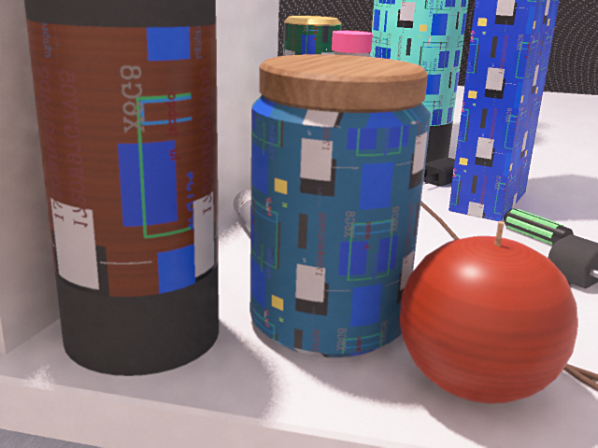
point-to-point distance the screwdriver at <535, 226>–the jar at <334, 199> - 23.6 centimetres.
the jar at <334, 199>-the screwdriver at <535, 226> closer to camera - The jar.
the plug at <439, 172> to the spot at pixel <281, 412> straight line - 34.4 centimetres.
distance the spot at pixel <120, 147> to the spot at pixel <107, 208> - 2.6 centimetres.
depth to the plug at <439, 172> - 56.0 centimetres.
